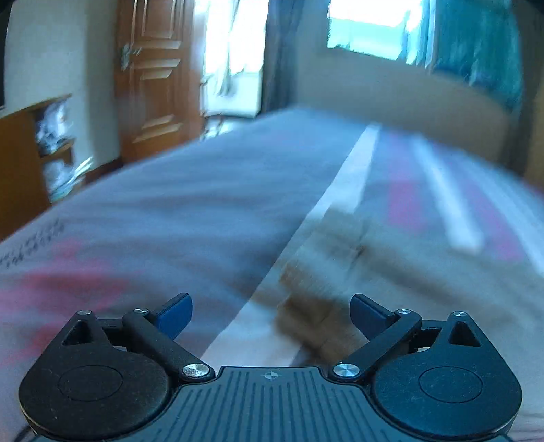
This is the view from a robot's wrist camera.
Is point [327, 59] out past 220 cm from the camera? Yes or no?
No
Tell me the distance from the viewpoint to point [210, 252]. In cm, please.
Depth: 20.9 cm.
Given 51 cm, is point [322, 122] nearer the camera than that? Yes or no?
No
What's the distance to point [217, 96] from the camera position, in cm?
Around 319.1 cm.
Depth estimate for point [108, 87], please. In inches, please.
I'd estimate 50.9 in.
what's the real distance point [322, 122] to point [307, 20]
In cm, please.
Just about 120.4 cm.
